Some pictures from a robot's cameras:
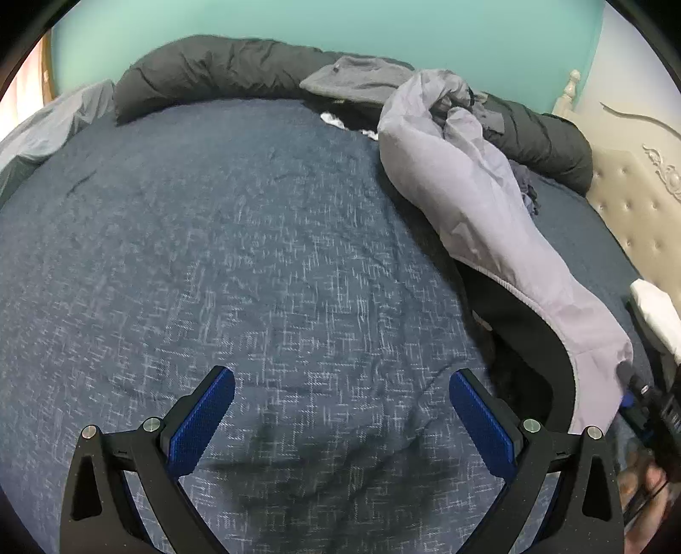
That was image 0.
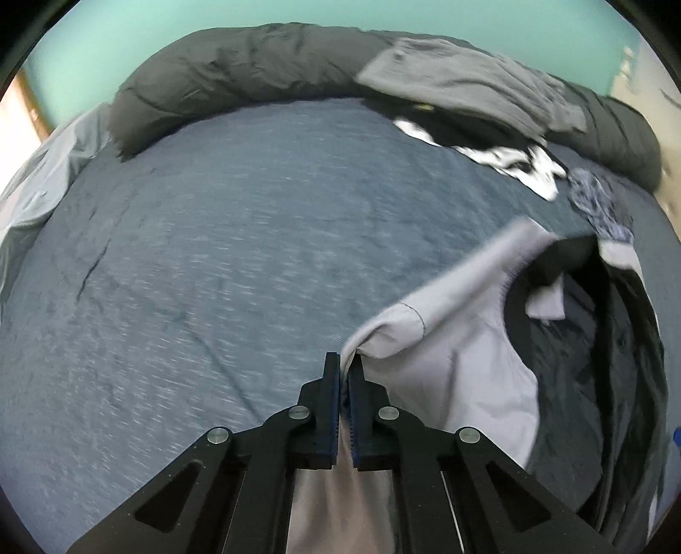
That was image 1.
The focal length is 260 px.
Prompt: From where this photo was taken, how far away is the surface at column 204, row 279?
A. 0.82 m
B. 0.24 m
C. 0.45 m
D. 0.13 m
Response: B

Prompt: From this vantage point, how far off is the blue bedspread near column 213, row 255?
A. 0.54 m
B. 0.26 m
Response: B

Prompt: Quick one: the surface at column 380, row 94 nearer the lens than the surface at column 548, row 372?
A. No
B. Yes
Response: A

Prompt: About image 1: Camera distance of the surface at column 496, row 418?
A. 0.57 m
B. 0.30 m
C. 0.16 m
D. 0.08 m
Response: C

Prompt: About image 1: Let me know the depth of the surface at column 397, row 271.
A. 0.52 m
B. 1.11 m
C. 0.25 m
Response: C

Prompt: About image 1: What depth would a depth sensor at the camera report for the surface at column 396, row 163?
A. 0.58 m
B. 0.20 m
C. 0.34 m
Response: C

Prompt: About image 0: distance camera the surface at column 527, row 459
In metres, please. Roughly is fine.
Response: 0.05 m

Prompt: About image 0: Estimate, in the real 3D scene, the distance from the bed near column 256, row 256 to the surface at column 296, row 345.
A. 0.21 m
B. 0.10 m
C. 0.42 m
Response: B

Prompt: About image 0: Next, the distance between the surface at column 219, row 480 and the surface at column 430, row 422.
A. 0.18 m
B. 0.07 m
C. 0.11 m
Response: A

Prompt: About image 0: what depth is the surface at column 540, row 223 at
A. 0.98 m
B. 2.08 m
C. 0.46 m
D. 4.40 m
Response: C

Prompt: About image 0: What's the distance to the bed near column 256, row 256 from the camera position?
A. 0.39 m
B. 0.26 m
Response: B

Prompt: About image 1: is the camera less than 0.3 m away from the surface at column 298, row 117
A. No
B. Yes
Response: A

